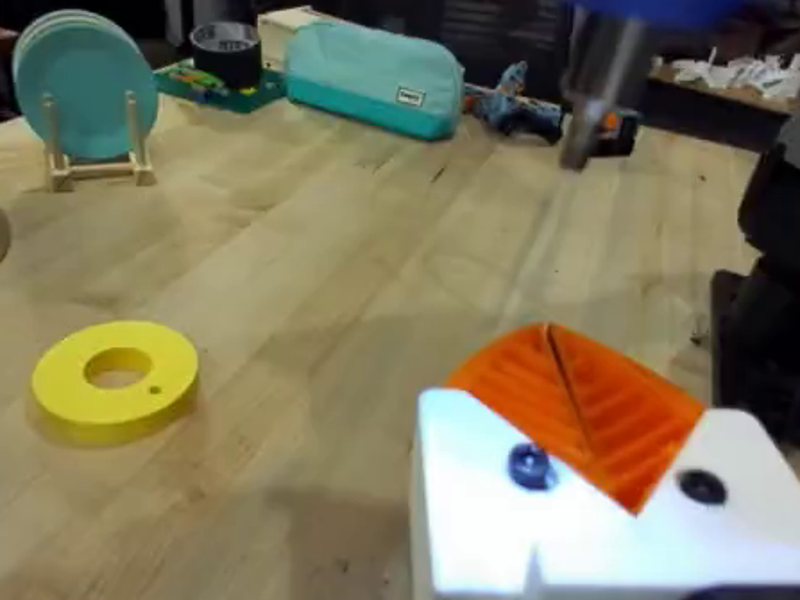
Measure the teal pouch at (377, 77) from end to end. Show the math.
Actual size ≈ 22.1 cm
Edges: (287, 55), (461, 98)
Apparent size = √((461 − 287)² + (98 − 55)²) = 179 px
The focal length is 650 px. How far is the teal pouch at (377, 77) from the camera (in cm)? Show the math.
Depth = focal length × actual size / apparent size = 650 × 22.1 / 179 = 80.3 cm
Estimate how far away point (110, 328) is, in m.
0.404
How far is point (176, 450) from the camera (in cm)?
35.4
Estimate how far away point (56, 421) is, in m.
0.349
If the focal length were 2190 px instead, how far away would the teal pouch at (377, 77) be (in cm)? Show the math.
Depth = focal length × actual size / apparent size = 2190 × 22.1 / 179 = 270.4 cm
